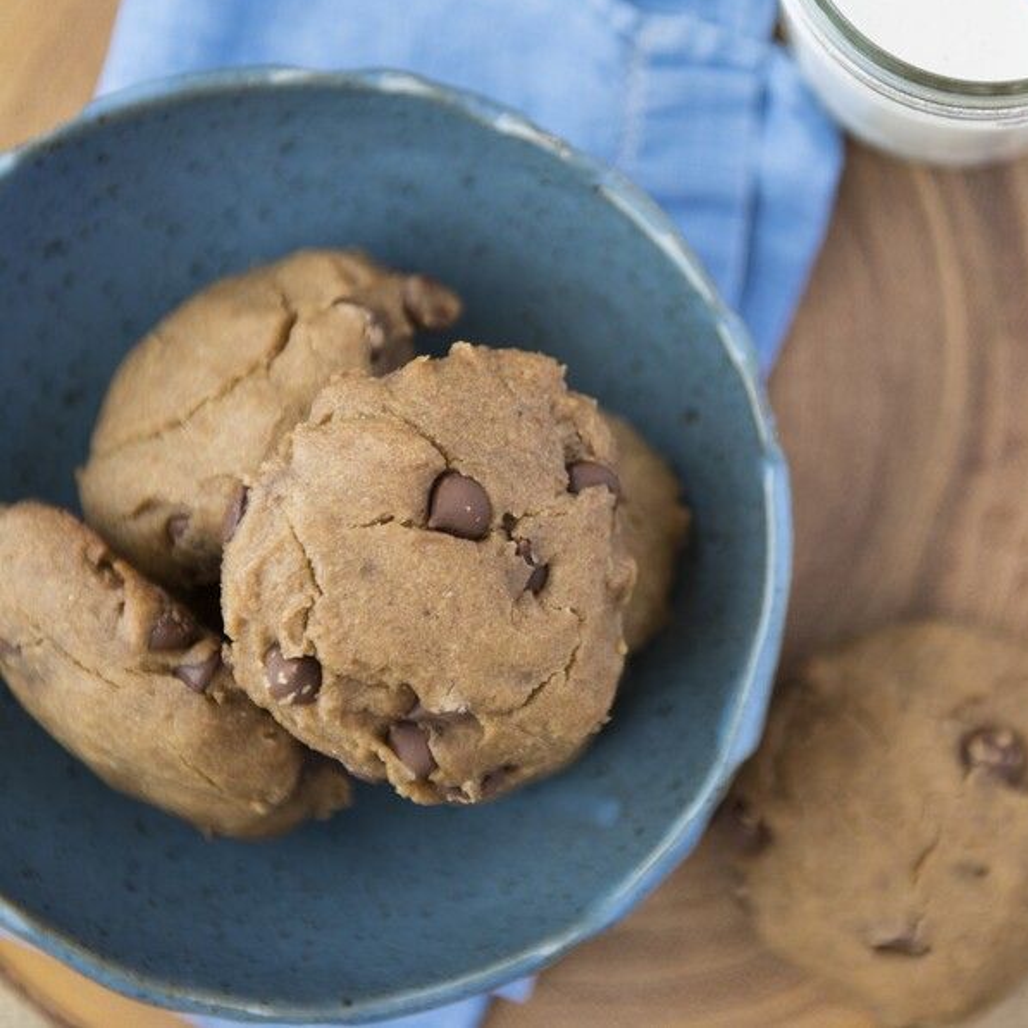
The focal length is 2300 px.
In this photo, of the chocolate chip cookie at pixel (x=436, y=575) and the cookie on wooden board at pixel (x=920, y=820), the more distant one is the cookie on wooden board.
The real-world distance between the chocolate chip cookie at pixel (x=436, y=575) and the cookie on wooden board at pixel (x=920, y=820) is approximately 124 mm.
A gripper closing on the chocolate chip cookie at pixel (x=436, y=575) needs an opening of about 66 mm.
